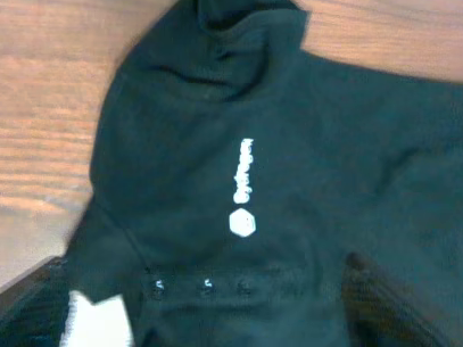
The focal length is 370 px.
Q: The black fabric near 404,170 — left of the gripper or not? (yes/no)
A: No
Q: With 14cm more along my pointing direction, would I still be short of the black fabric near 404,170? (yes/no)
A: Yes
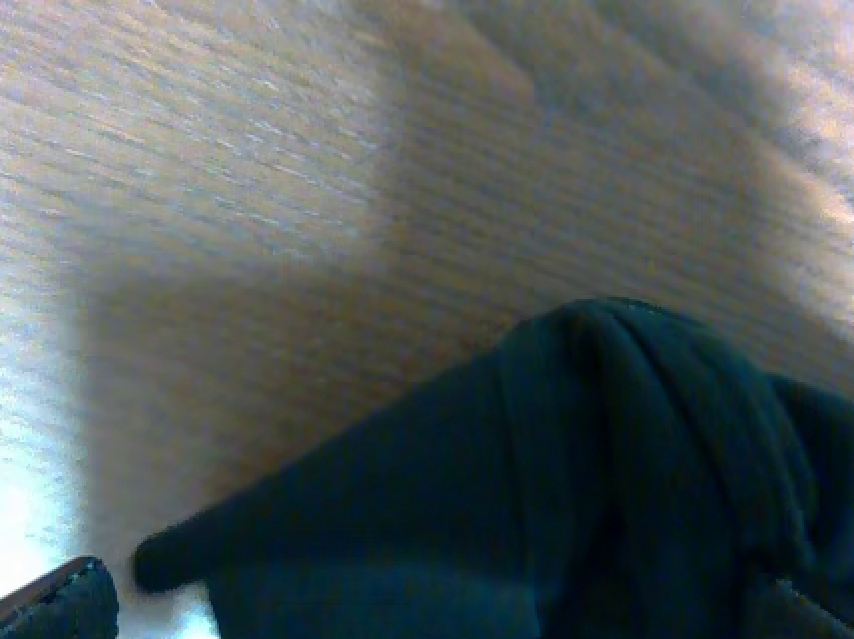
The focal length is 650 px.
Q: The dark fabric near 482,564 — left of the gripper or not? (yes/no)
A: No
